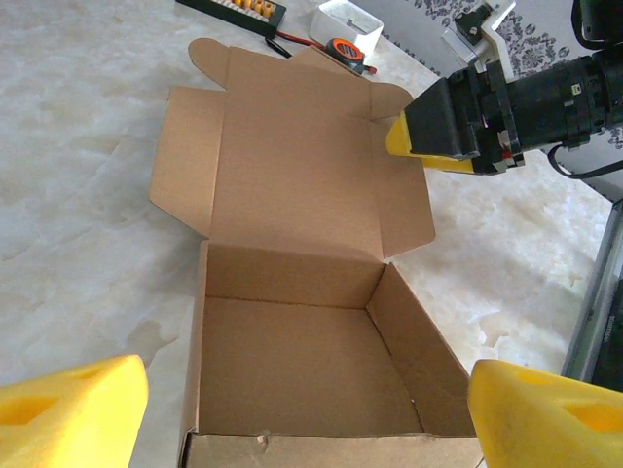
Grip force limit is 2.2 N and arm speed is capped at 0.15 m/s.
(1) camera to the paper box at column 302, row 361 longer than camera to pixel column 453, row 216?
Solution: no
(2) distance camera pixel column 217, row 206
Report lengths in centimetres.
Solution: around 28.6 cm
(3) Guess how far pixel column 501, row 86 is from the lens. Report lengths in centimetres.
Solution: around 27.0 cm
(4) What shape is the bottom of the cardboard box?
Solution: The bottom of the box is rectangular.
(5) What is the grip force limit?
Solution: 2.2 N
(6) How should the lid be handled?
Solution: Grip it gently, without crushing the cardboard.
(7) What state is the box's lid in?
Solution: The lid is open and folded back.
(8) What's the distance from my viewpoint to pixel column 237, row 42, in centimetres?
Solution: around 50.5 cm
